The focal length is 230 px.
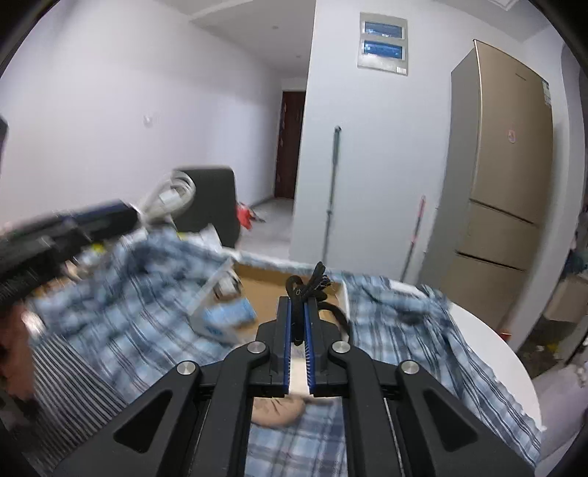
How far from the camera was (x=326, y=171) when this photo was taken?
1.382m

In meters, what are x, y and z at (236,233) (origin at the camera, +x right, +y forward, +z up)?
(-0.343, 1.344, 0.070)

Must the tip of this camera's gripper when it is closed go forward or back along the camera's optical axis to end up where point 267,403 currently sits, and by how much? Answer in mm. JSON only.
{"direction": "forward", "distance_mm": 85}

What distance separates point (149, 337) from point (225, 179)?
958 millimetres

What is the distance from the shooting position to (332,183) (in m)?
1.393

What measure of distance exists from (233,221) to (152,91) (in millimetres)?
1415

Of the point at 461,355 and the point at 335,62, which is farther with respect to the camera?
the point at 335,62

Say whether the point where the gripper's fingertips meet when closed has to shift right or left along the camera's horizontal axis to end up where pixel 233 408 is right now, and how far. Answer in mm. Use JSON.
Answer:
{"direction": "left", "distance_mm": 18}

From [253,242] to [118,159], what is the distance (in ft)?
5.441

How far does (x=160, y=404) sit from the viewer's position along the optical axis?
1.92 inches

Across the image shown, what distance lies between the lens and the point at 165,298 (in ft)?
1.241

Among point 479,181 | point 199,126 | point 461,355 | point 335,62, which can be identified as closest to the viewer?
point 461,355

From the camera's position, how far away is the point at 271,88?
10.450 feet

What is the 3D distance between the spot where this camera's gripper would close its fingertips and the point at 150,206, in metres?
0.120

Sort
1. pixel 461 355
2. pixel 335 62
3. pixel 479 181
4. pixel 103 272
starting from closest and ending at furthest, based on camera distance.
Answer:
pixel 461 355
pixel 103 272
pixel 479 181
pixel 335 62

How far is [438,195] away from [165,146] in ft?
7.270

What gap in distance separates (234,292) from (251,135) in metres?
3.213

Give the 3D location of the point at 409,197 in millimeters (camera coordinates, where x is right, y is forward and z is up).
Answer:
(732, 1263, 299)

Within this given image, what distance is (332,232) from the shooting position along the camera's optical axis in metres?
1.505

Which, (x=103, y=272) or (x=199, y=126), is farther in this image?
(x=199, y=126)

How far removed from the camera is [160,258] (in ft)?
1.371

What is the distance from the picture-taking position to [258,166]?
139.28 inches

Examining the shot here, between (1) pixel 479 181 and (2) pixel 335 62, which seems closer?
(1) pixel 479 181

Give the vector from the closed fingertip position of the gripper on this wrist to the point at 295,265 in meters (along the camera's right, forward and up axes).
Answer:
(0.006, 0.437, -0.015)

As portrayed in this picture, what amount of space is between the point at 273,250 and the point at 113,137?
74.40 inches

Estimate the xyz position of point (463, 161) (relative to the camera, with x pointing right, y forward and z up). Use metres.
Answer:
(0.842, 0.820, 0.410)

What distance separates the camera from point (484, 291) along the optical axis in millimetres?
821
